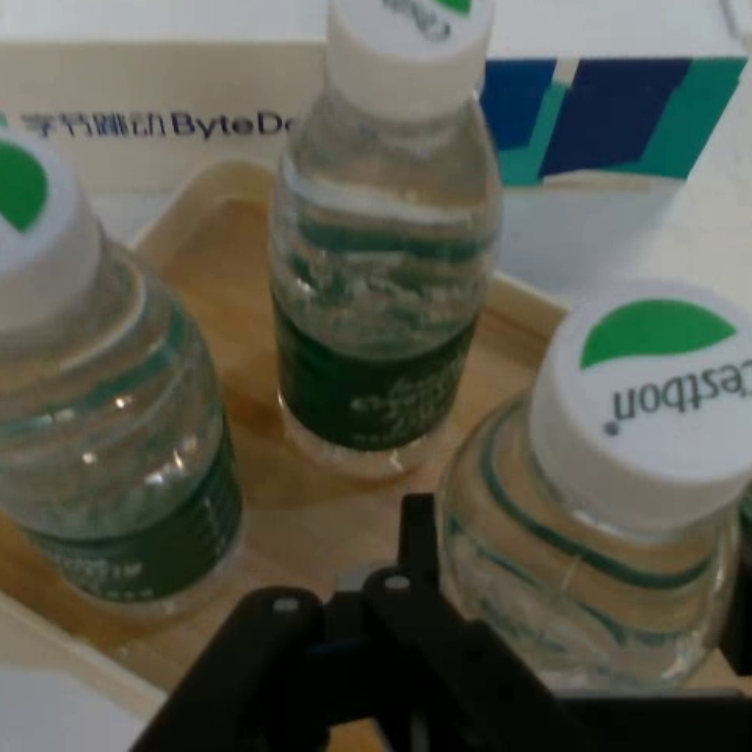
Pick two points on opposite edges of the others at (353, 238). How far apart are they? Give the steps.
Physical size ≈ 5.7 cm
Edge pixels: (270, 238), (497, 238)
Size in the image = 497 − 270 = 227 px
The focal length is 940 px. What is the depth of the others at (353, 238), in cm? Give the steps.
Distance from the camera = focal length × physical size ÷ size in the image = 940 × 5.7 ÷ 227 = 23.6 cm
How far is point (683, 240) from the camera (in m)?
0.394
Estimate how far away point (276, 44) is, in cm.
32.3
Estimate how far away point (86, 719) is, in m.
0.296
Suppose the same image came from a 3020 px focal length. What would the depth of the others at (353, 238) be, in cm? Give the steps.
Distance from the camera = focal length × physical size ÷ size in the image = 3020 × 5.7 ÷ 227 = 75.8 cm
